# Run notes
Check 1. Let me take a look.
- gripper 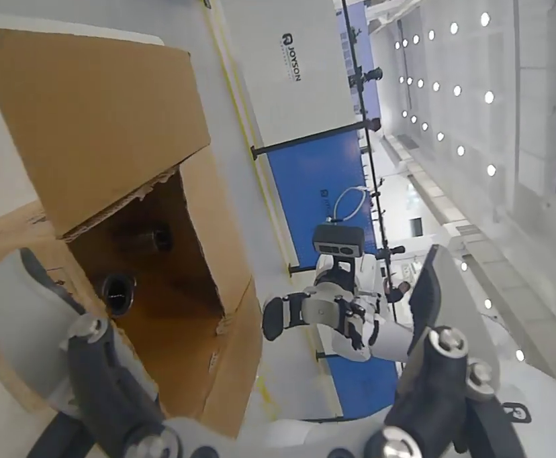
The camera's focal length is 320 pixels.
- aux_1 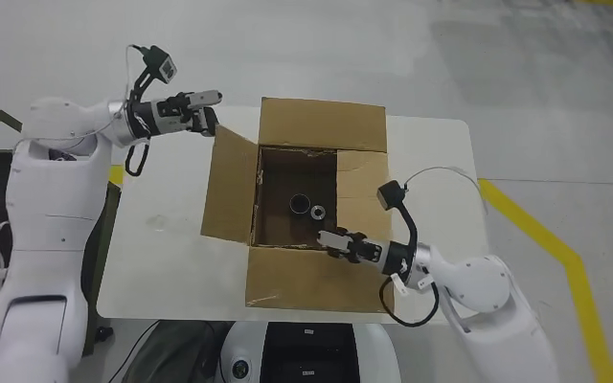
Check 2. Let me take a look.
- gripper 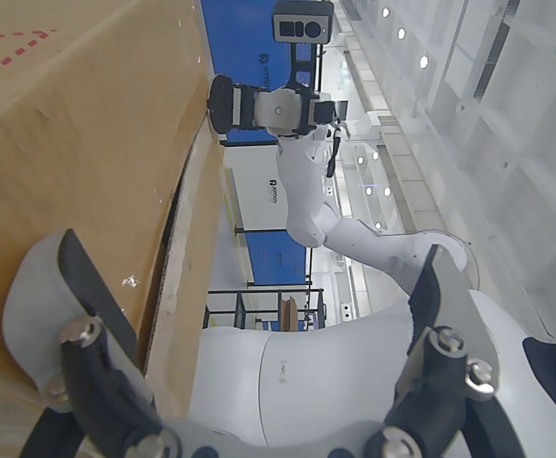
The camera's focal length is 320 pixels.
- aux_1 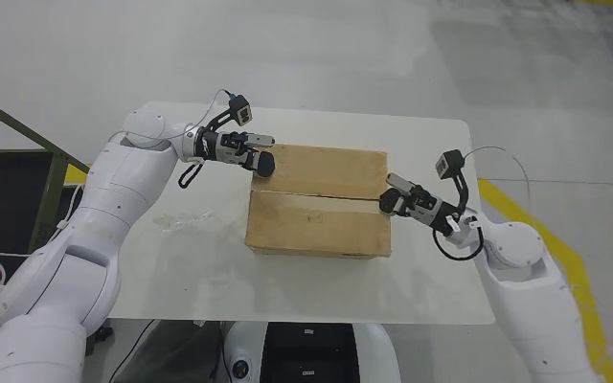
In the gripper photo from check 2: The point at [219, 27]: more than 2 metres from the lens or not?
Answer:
yes
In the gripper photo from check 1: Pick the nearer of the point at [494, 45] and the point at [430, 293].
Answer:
point at [430, 293]
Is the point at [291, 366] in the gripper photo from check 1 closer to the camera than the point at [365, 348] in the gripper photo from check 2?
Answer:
no
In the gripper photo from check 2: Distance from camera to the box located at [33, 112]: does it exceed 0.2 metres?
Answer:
no
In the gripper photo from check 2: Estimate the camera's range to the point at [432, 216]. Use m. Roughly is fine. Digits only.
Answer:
5.5
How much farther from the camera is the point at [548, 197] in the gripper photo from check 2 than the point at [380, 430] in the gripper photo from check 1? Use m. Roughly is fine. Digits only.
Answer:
3.8
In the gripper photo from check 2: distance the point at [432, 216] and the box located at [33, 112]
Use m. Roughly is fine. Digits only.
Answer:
6.0
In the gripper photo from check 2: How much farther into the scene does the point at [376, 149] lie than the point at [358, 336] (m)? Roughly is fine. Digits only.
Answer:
5.9
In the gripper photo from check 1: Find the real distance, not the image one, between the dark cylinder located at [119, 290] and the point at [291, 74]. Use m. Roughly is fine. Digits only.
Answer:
2.9
